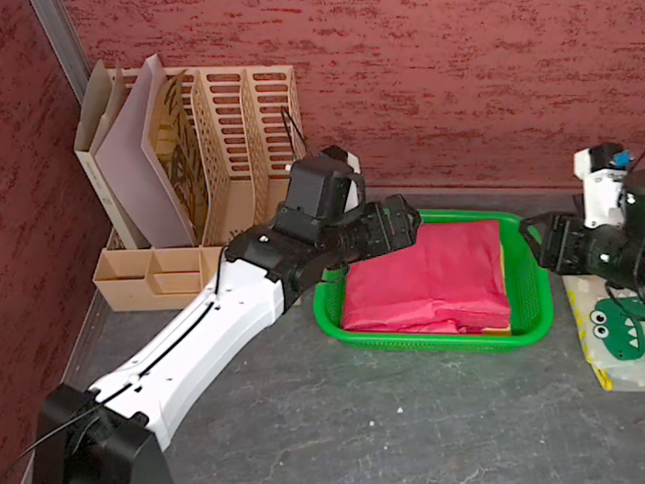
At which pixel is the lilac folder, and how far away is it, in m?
(151, 216), 0.976 m
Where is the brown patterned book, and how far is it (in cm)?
(177, 145), 103.2 cm
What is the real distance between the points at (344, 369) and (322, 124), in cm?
46.6
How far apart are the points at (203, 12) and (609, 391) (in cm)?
88.4
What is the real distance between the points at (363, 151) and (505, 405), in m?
0.56
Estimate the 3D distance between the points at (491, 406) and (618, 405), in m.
0.20
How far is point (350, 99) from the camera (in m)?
1.10
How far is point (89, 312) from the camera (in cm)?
110.3
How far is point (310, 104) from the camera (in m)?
1.10
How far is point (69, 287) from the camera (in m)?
1.03
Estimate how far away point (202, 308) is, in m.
0.53
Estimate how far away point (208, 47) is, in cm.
101.4
